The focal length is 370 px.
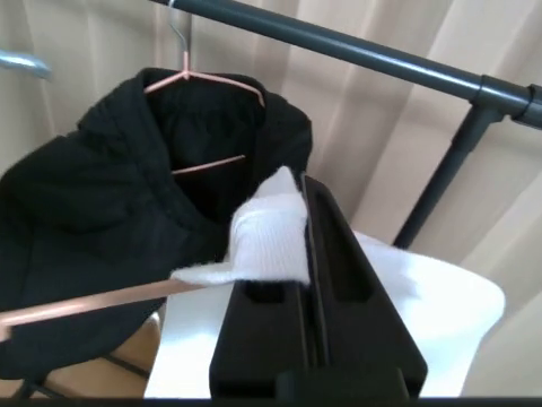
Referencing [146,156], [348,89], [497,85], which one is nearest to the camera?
[497,85]

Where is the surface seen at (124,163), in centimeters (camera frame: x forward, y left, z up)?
(44.7, 18.0, 4.9)

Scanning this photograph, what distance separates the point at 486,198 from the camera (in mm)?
656

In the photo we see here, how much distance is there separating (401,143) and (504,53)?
0.208 meters

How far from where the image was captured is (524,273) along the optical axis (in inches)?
28.36

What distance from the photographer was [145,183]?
18.23 inches

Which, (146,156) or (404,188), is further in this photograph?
(404,188)

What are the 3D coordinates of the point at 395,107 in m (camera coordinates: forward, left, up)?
(0.636, -0.217, 0.166)

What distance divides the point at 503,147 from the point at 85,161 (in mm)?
623

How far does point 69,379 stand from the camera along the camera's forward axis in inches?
42.48

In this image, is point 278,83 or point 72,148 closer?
point 72,148

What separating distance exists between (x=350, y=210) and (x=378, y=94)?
262 mm

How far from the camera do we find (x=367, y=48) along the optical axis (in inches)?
13.23

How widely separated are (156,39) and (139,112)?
0.306 metres

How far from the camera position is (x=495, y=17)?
0.492 meters

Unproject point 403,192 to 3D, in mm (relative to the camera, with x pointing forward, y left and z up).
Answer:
(731, -264, 21)

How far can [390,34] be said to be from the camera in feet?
1.780

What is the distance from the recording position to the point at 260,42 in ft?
2.104

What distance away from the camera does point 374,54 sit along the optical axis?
33.5cm

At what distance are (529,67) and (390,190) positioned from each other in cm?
30.6

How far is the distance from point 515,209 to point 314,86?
1.367 ft

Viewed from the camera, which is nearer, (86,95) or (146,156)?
(146,156)

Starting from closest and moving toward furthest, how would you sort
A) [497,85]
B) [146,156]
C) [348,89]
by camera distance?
[497,85] → [146,156] → [348,89]
